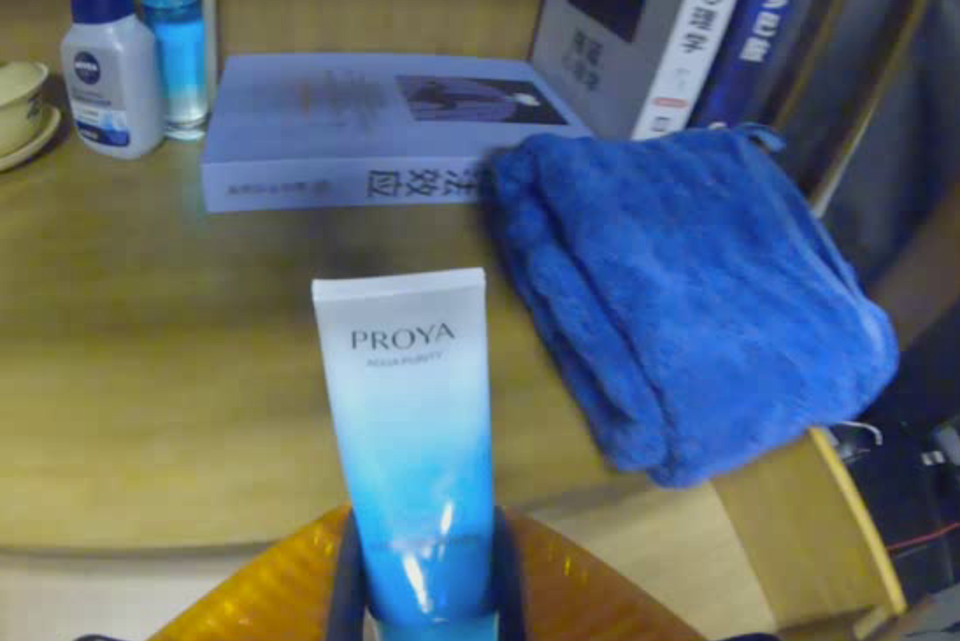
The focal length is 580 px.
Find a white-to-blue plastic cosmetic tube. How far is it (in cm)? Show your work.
Position in the image: (408, 446)
Edge pixels: (345, 488), (494, 476)
Apparent size = √((494 - 345)² + (488 - 476)²) = 149 px
Physical size ≈ 3.4 cm
Depth = focal length × physical size / apparent size = 580 × 3.4 / 149 = 13.2 cm
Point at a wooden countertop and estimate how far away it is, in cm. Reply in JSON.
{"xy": [69, 352], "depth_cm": 21.2}
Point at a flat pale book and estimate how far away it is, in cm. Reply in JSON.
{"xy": [360, 129], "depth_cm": 30.3}
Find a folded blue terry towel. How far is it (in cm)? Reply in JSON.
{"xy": [683, 308], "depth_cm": 19.4}
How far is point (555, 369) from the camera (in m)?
0.243
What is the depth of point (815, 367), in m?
0.189
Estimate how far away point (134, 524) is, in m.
0.169
